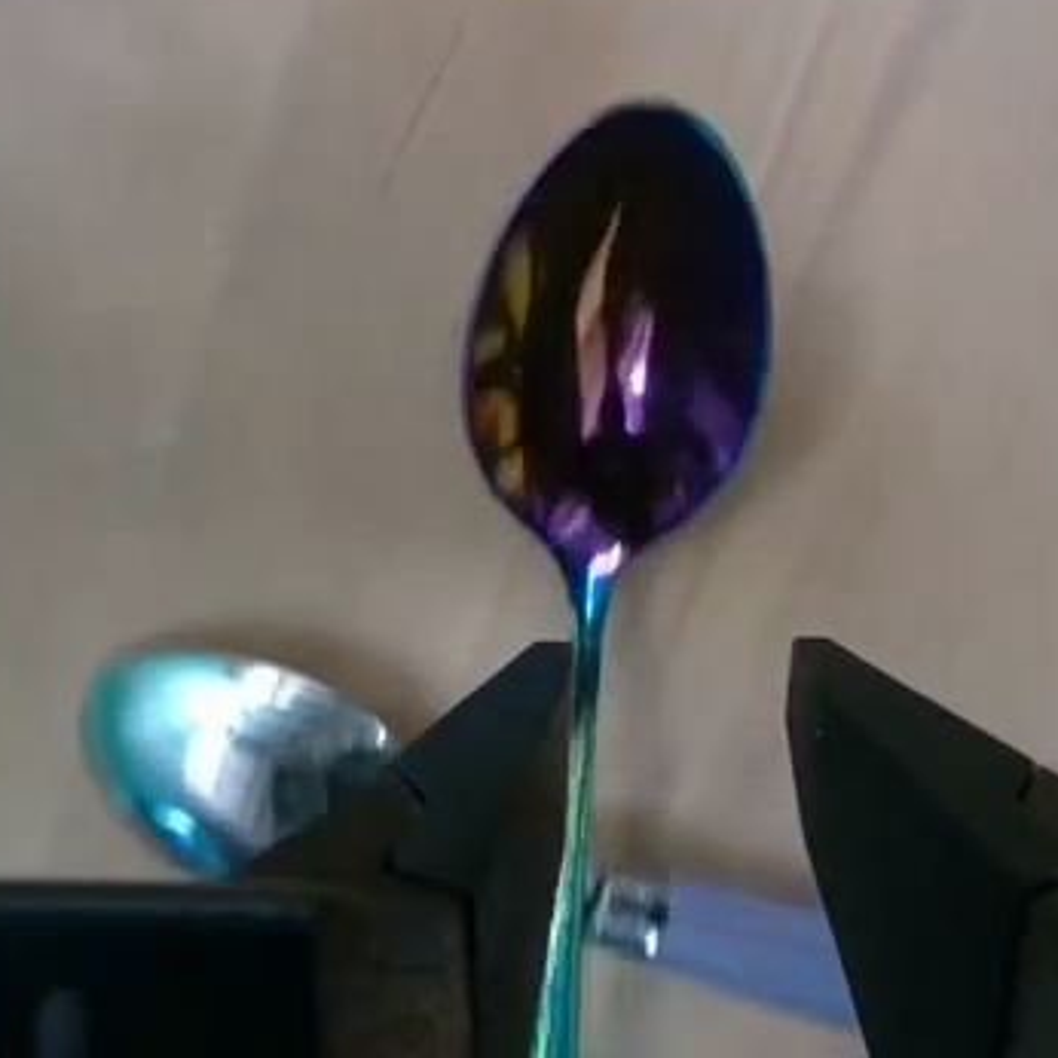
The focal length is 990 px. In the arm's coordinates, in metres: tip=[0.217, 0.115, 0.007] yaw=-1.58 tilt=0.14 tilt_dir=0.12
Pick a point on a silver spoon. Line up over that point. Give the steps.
Silver spoon: at (230, 759)
Going straight down, the gripper lands at: (684, 630)
Error right in the picture ≈ -0.059 m
Error up in the picture ≈ -0.016 m
Picture right, in the arm's axes = (cos(yaw), sin(yaw)) = (cos(-1.58), sin(-1.58)) = (-0.009, -1.000)
Picture up, in the arm's axes = (-sin(yaw), cos(yaw)) = (1.000, -0.009)
Move = error right · picture right + error up · picture up = -0.059 · (-0.009, -1.000) + (-0.016) · (1.000, -0.009) = (-0.015, 0.059) m
Goal = tip + move = (0.217, 0.115) + (-0.015, 0.059) = (0.202, 0.174) m
Distance to move = √((-0.015)² + 0.059²) = 0.061 m
Lined up already (within 0.02 m)? 0.061 ≥ 0.02, so no
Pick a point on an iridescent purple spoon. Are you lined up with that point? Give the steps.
Iridescent purple spoon: at (619, 322)
Going straight down, the gripper lands at: (684, 630)
Error right in the picture ≈ -0.008 m
Error up in the picture ≈ 0.040 m
Picture right, in the arm's axes = (cos(yaw), sin(yaw)) = (cos(-1.58), sin(-1.58)) = (-0.009, -1.000)
Picture up, in the arm's axes = (-sin(yaw), cos(yaw)) = (1.000, -0.009)
Move = error right · picture right + error up · picture up = -0.008 · (-0.009, -1.000) + 0.040 · (1.000, -0.009) = (0.040, 0.008) m
Goal = tip + move = (0.217, 0.115) + (0.040, 0.008) = (0.257, 0.123) m
Distance to move = √(0.040² + 0.008²) = 0.041 m
Lined up (within 0.02 m)? 0.041 ≥ 0.02, so no
